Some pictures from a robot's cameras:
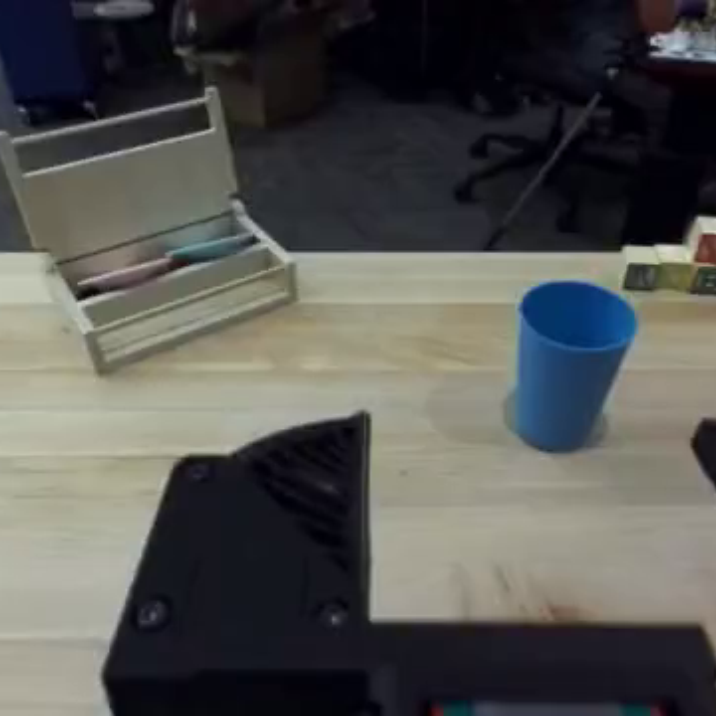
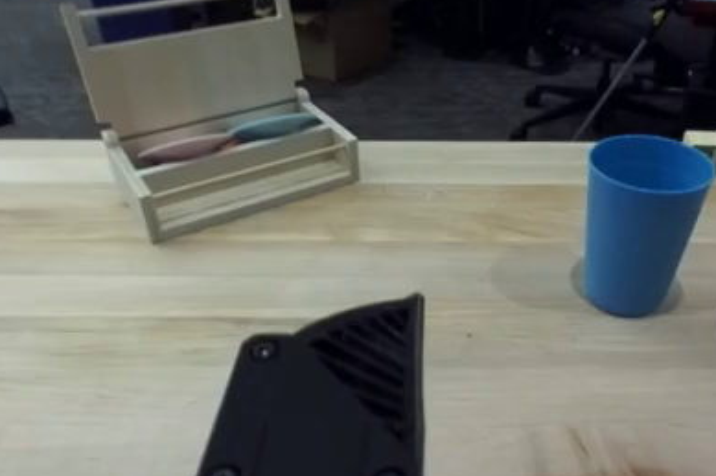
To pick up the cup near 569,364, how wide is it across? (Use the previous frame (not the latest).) about 6.5 cm
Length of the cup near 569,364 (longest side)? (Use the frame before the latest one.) about 11.8 cm
